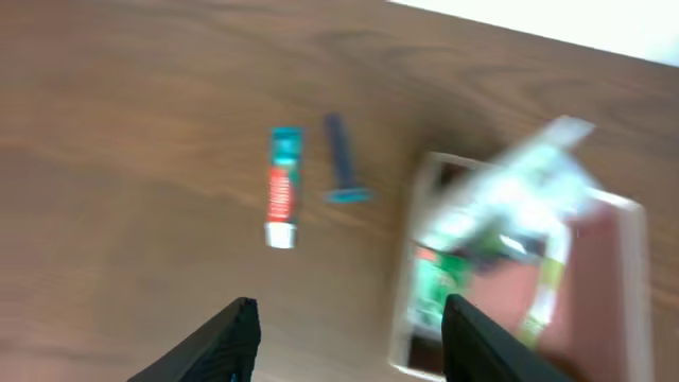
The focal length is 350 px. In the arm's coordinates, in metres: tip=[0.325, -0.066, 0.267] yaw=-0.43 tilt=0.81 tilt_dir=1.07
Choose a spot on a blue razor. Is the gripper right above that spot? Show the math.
Blue razor: at (342, 160)
Where the gripper would land: (320, 318)
Gap right in the image ≈ 0.020 m
Gap up in the image ≈ 0.177 m
Image right, in the arm's axes = (cos(yaw), sin(yaw)) = (cos(-0.43), sin(-0.43)) = (0.909, -0.417)
Image up, in the arm's axes = (-sin(yaw), cos(yaw)) = (0.417, 0.909)
Move = gap right × image right + gap up × image up = 0.020 × (0.909, -0.417) + 0.177 × (0.417, 0.909) = (0.092, 0.153) m
New position = tip + move = (0.325, -0.066) + (0.092, 0.153) = (0.417, 0.087) m
Length of the move = √(0.092² + 0.153²) = 0.179 m
Lined up (within 0.02 m)? 0.179 ≥ 0.02, so no
